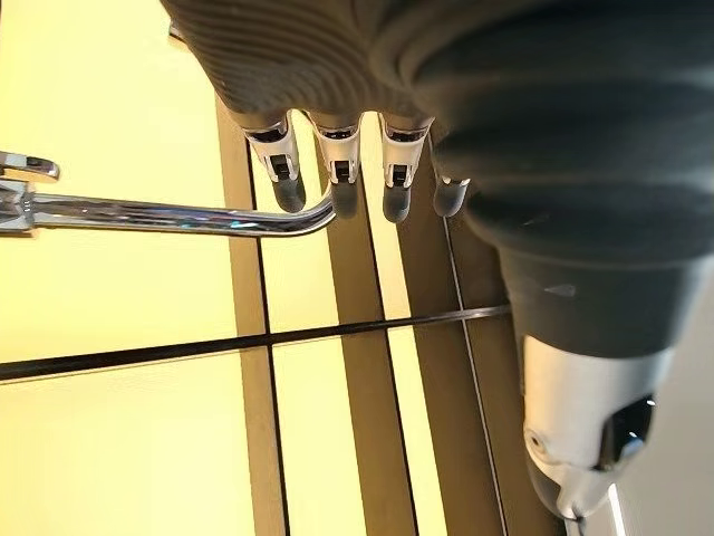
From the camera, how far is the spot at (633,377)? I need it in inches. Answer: The depth is 2.7 in.
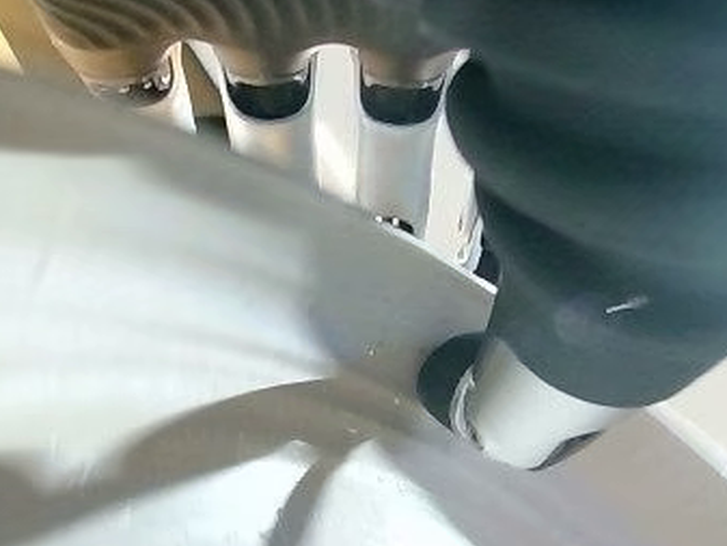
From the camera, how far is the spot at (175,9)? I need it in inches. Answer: The depth is 4.1 in.
